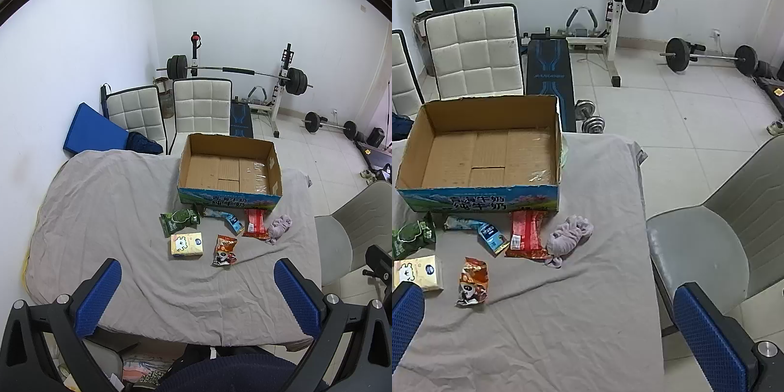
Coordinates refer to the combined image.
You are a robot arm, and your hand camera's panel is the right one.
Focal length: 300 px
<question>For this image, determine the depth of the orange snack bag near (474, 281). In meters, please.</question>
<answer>Around 0.512 m.</answer>
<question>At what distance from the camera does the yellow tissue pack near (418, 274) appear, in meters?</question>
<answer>I'd say 0.493 m.</answer>
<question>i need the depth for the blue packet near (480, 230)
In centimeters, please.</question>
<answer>Maybe 58.2 cm.</answer>
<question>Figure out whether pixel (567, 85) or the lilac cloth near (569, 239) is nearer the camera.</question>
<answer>Should be the lilac cloth near (569, 239).</answer>
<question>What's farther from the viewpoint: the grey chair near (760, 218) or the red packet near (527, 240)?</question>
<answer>The grey chair, by depth.</answer>
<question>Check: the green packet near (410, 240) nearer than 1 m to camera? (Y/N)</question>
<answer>Y</answer>
